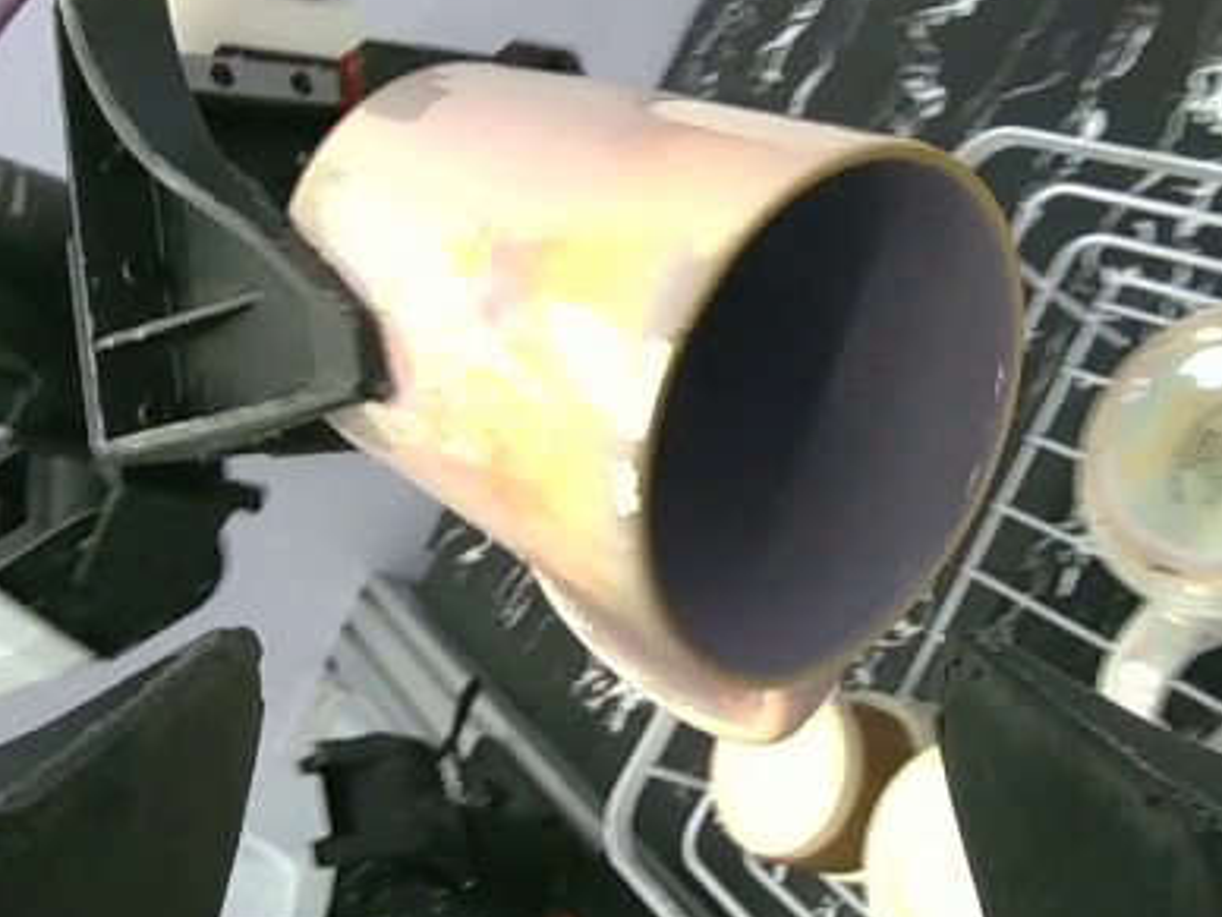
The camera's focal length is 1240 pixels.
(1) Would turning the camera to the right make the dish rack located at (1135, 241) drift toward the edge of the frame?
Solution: no
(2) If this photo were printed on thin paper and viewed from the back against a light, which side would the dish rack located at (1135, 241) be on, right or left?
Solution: left
